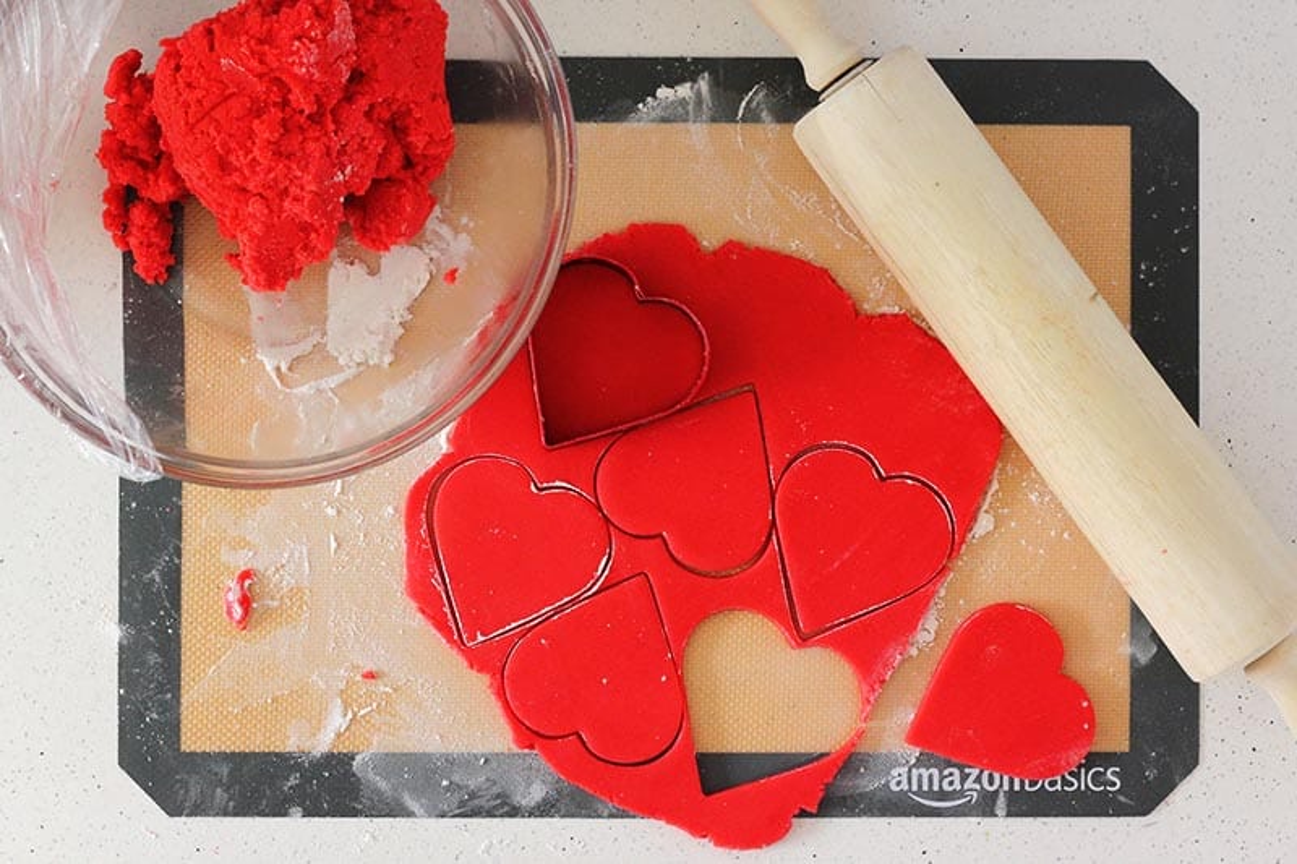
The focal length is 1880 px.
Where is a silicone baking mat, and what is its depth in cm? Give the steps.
Pixel: (436, 707)
Edges: (120, 699), (1190, 294)
Size in pixels = sqrt((1190 - 120)^2 + (699 - 294)^2) = 1144 px
Real size ≈ 44.7 cm
Depth = focal length * real size / size in pixels = 1880 * 44.7 / 1144 = 73.5 cm
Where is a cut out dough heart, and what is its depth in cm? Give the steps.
Pixel: (1005, 697)
Edges: (950, 637), (1072, 767)
Size in pixels = sqrt((1072 - 950)^2 + (767 - 637)^2) = 178 px
Real size ≈ 6.9 cm
Depth = focal length * real size / size in pixels = 1880 * 6.9 / 178 = 72.9 cm
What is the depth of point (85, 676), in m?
0.73
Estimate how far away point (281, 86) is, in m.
0.64
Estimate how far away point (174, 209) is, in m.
0.70
